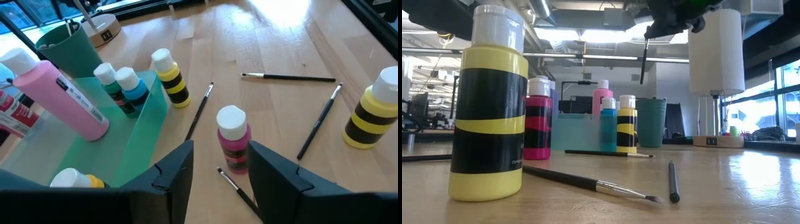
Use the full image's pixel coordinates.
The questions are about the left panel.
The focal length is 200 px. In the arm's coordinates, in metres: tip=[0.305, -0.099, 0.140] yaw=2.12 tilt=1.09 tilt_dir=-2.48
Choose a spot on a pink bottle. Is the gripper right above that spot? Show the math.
Pink bottle: pixel (233, 138)
Going straight down, the gripper lands at: (238, 221)
Gap right in the picture: about 0.007 m, after correcting for the viewing angle (in raw pixels, the point is left of the landing spot)
Gap up in the picture: about 0.051 m
Picture right, in the arm's axes = (cos(yaw), sin(yaw)) = (cos(2.12), sin(2.12)) = (-0.522, 0.853)
Picture up, in the arm's axes = (-sin(yaw), cos(yaw)) = (-0.853, -0.522)
Move = gap right * picture right + gap up * picture up = 0.007 * (-0.522, 0.853) + 0.051 * (-0.853, -0.522) = (-0.047, -0.021) m
Goal = tip + move = (0.305, -0.099) + (-0.047, -0.021) = (0.258, -0.120) m
Distance to move = sqrt((-0.047)^2 + (-0.021)^2) = 0.051 m
Lined up (within 0.02 m)? 0.051 >= 0.02, so no
